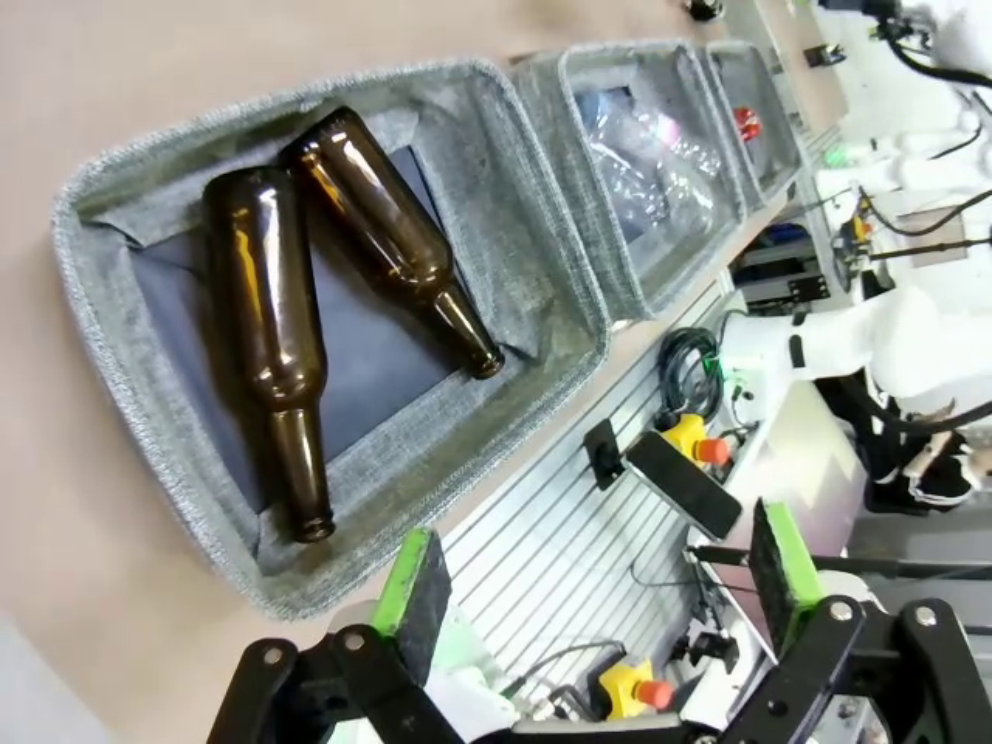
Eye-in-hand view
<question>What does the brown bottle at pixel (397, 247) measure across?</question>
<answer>About 0.05 meters.</answer>
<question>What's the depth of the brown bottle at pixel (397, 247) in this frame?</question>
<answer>About 0.31 meters.</answer>
